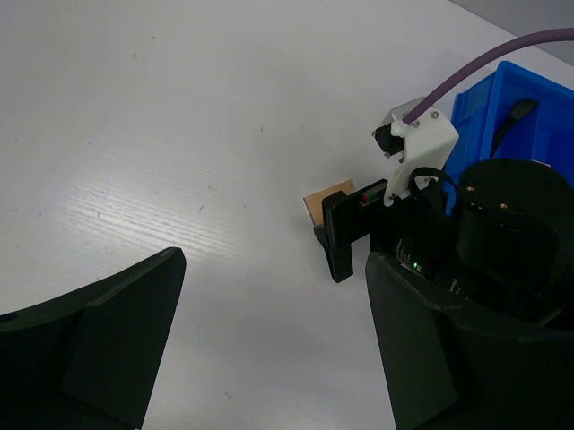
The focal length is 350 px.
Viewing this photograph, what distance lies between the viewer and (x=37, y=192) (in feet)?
1.207

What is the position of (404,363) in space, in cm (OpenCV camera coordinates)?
(3.5, 4.4, 10.5)

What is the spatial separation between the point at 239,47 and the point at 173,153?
16.0 centimetres

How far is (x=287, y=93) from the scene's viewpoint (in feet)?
1.462

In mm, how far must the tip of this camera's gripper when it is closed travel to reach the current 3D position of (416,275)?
60

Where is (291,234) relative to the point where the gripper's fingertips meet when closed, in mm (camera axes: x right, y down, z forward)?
(12, 3, 276)

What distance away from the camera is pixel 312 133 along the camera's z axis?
1.466 ft

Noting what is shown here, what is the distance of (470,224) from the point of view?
209 millimetres

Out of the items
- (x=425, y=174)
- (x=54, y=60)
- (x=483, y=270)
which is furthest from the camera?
(x=54, y=60)

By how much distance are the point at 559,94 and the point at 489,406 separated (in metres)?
0.528

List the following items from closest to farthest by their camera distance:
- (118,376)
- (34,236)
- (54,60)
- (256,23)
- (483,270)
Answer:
(118,376) → (483,270) → (34,236) → (54,60) → (256,23)

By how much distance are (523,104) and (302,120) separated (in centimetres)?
30.1

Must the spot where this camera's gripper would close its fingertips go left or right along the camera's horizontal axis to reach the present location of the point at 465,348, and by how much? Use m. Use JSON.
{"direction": "right", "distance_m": 0.042}

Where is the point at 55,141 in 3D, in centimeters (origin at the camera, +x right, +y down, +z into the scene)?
(-25.1, -8.4, 37.8)

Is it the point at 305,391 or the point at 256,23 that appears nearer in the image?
the point at 305,391

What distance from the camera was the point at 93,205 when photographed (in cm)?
37.9

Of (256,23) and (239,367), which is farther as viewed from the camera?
(256,23)

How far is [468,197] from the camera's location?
20.3 cm

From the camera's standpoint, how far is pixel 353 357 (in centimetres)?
42.5

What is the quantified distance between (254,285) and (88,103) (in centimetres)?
27.7

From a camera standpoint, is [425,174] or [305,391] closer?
[425,174]

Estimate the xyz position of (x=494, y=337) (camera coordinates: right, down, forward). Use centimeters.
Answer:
(3.7, 2.1, 6.2)

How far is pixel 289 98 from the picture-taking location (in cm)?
44.5

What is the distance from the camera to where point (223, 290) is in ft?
1.311

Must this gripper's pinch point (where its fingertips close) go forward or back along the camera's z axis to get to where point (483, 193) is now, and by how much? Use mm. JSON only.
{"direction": "forward", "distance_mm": 52}

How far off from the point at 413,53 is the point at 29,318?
1.800ft

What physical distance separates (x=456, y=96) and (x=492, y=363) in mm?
520
